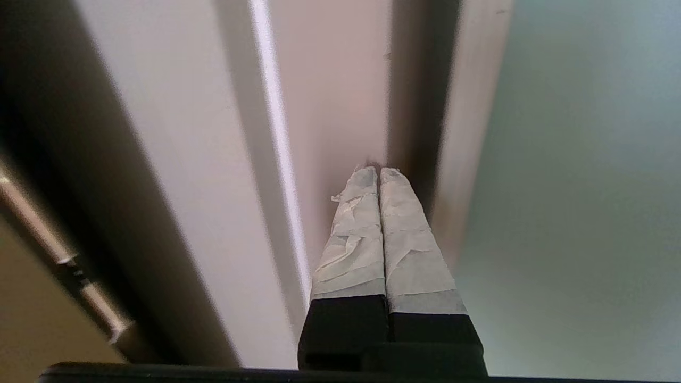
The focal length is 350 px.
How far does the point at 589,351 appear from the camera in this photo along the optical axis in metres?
0.197

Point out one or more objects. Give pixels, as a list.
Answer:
- white jamb (335, 96)
- metal rod (104, 306)
- dark slit (417, 80)

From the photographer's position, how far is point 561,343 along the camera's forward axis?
19.7cm
